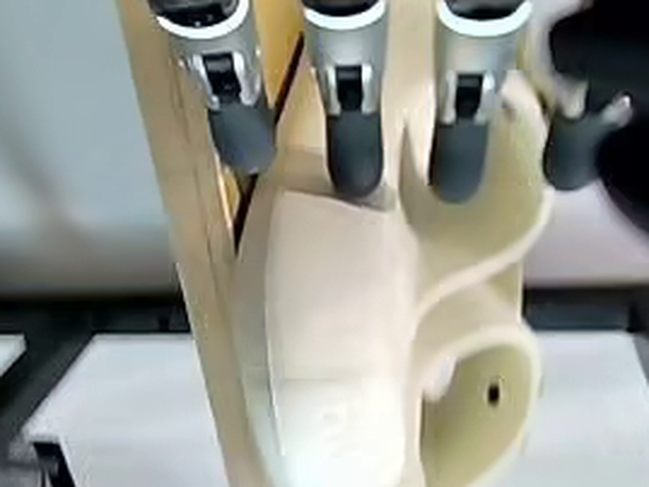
Input: How far does the point at <517, 30> lie from the point of view of this shot? (in meters)
Output: 0.115
Input: Between the point at <517, 30> and the point at <266, 312>, how far is it? (in meters)
Output: 0.077
Input: How far away does the point at <469, 104> sit from the point where this was shot? (in meters)
Output: 0.127
Input: What's the camera's distance to the point at <266, 312>? (in meters)
Output: 0.159
Input: What depth would a depth sensor at the camera report for the point at <271, 263>? (in meters)
Output: 0.159
Input: How far from the point at <293, 165> is the point at <283, 138>? (in meters)
Output: 0.009
Input: Is it more than 0.08 m from the camera to the point at <283, 138>?
Output: yes
Input: I'd like the distance from the camera to the point at <281, 186>. (in meters)
Output: 0.162
